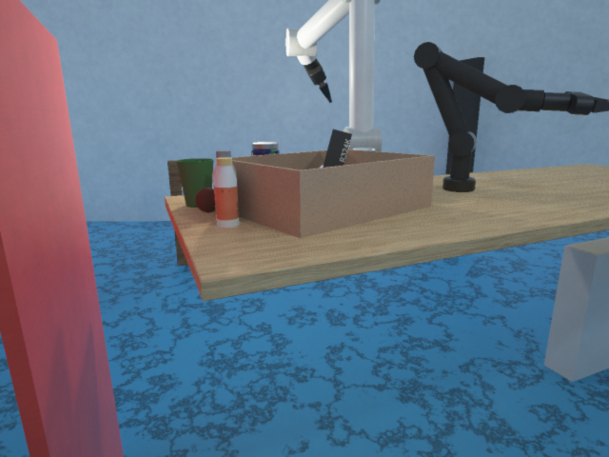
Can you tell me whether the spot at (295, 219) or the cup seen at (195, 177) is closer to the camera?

the spot at (295, 219)

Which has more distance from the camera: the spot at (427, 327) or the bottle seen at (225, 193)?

the spot at (427, 327)

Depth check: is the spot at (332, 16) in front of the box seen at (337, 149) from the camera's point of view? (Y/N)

N

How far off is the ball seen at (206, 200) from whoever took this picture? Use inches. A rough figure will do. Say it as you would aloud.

thirty-five inches

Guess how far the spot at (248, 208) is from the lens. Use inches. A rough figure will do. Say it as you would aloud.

thirty-three inches

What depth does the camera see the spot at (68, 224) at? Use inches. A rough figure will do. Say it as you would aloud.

thirty-one inches

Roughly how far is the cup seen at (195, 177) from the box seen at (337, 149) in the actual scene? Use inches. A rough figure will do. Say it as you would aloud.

thirteen inches

